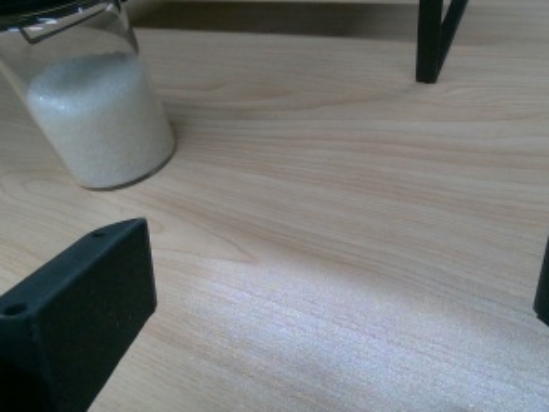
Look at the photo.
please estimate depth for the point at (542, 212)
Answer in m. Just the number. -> 0.185
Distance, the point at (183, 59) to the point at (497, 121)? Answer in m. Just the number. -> 0.303
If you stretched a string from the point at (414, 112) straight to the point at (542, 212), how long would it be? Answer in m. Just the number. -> 0.113
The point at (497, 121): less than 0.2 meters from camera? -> Nope
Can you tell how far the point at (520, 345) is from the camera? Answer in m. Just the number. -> 0.143
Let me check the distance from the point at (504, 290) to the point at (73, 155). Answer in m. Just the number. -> 0.241
